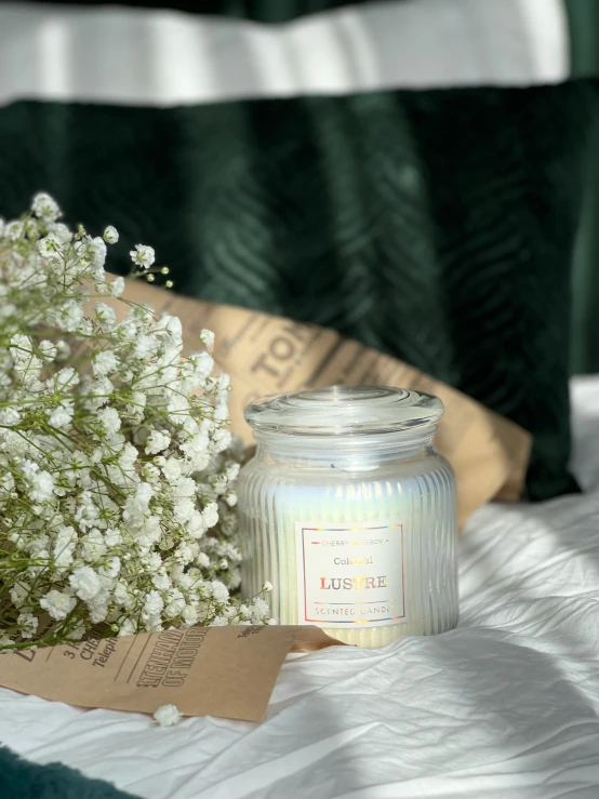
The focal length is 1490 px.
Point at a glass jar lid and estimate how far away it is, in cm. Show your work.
Location: (345, 412)
Opposite edges: (245, 414), (442, 408)
Span in the image = sqrt((442 - 245)^2 + (414 - 408)^2) = 197 px
Real span: about 9.0 cm
Distance = focal length * real span / span in the image = 1490 * 9.0 / 197 = 68.1 cm
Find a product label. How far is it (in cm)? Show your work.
Location: (350, 574)
Opposite edges: (297, 568), (402, 580)
Span in the image = sqrt((402 - 297)^2 + (580 - 568)^2) = 106 px
Real span: about 4.7 cm
Distance = focal length * real span / span in the image = 1490 * 4.7 / 106 = 66.1 cm
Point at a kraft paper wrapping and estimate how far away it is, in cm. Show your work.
Location: (348, 362)
Opposite edges: (128, 288), (527, 466)
Span in the image = sqrt((527 - 128)^2 + (466 - 288)^2) = 437 px
Real span: about 24.6 cm
Distance = focal length * real span / span in the image = 1490 * 24.6 / 437 = 83.9 cm
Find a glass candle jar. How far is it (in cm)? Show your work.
Location: (350, 514)
Opposite edges: (318, 390), (385, 643)
Span in the image = sqrt((385 - 318)^2 + (643 - 390)^2) = 262 px
Real span: about 11.7 cm
Distance = focal length * real span / span in the image = 1490 * 11.7 / 262 = 66.5 cm
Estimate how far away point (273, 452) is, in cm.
68.8
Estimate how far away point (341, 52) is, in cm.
107.8
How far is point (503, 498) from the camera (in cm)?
86.4
